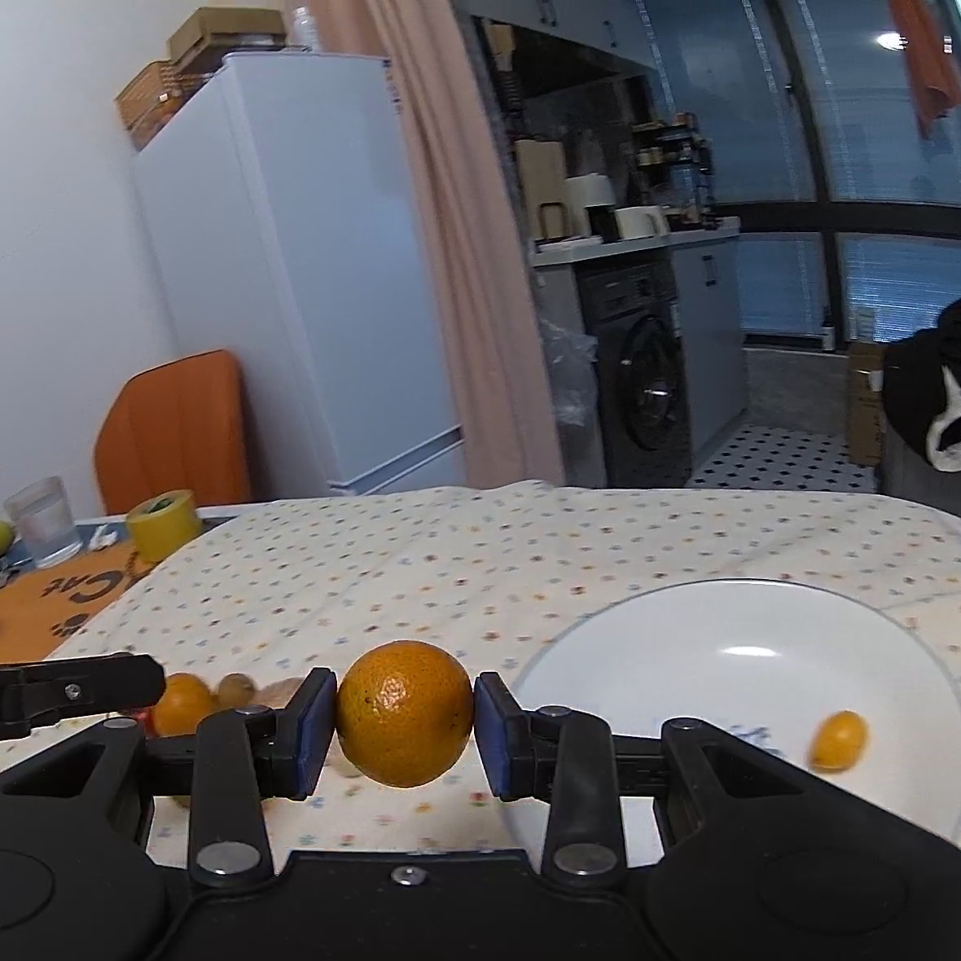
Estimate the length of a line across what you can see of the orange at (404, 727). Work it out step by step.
True size ≈ 3.4 cm
Opposite edges: (404, 641), (404, 787)
Size in the image = 787 − 641 = 146 px
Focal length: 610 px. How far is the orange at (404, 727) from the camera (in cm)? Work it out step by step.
Distance = focal length × true size ÷ size in the image = 610 × 3.4 ÷ 146 = 14.2 cm
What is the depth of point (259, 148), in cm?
87.1
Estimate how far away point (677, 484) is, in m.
1.997
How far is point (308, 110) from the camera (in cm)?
91.1
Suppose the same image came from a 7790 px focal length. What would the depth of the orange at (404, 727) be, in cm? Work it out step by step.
Distance = focal length × true size ÷ size in the image = 7790 × 3.4 ÷ 146 = 181.4 cm
